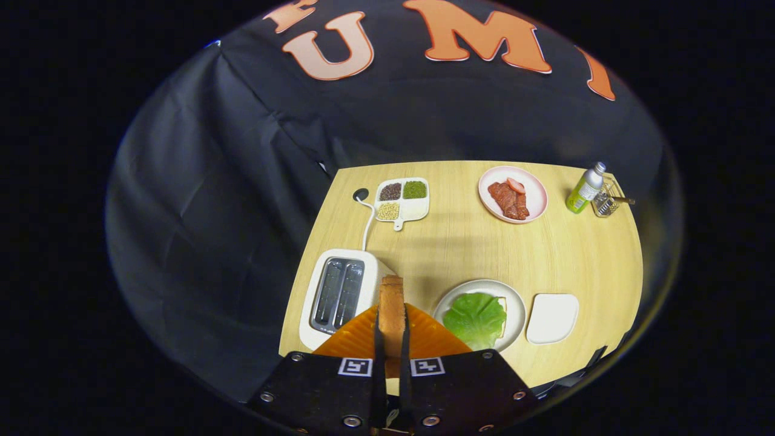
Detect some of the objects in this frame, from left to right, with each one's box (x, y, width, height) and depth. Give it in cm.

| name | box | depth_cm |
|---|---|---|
| white toaster | [299, 249, 96, 102] | 31.3 |
| white divided tray | [374, 177, 56, 54] | 53.4 |
| white round plate | [433, 279, 93, 73] | 33.0 |
| green lettuce leaf | [443, 292, 63, 59] | 33.1 |
| pink plate | [478, 166, 70, 58] | 46.4 |

